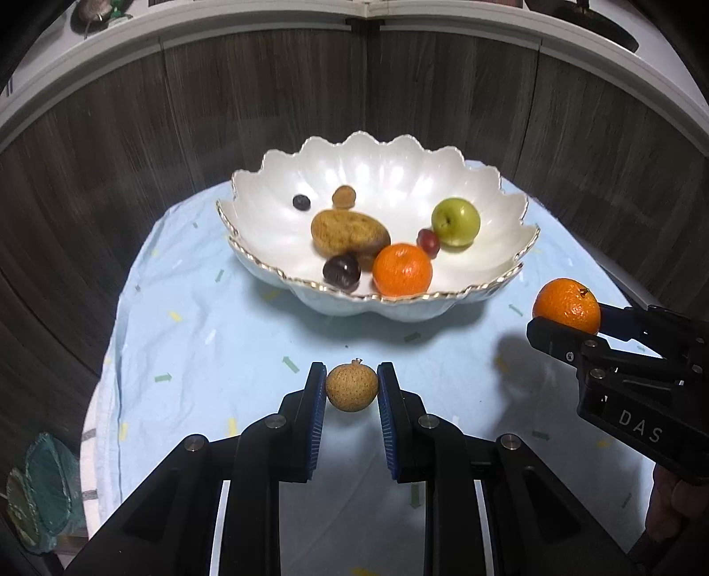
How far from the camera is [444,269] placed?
23.1cm

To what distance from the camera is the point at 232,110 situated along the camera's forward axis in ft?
1.148

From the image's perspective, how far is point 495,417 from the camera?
0.150 meters

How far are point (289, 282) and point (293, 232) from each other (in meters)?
0.137

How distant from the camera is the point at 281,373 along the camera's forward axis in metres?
0.175

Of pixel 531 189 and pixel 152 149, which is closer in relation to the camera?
pixel 152 149

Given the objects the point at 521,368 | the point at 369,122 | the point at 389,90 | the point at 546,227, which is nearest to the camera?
the point at 521,368

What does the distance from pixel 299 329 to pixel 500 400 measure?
154 millimetres

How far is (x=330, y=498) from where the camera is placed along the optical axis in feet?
0.402

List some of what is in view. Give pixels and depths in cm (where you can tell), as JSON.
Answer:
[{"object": "white scalloped bowl", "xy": [496, 208], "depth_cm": 24.0}, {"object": "dark wood wall", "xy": [132, 132]}, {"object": "green apple", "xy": [455, 221], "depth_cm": 22.4}, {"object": "light blue cloth", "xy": [186, 319], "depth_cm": 20.0}, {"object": "brown kiwi-like fruit", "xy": [348, 233], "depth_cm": 20.9}, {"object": "small round brown fruit", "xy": [352, 387], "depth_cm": 10.5}]

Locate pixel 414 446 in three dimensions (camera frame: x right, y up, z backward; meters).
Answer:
(0.019, -0.042, -0.069)

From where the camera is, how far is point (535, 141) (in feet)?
1.095

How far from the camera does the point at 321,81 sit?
424 millimetres

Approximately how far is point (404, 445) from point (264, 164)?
0.962 feet

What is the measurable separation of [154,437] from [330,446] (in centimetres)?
12.4

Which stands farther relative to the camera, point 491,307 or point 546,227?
point 546,227

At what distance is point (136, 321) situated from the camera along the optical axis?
194 millimetres

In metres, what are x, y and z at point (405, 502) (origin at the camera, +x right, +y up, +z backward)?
(0.031, -0.114, -0.120)
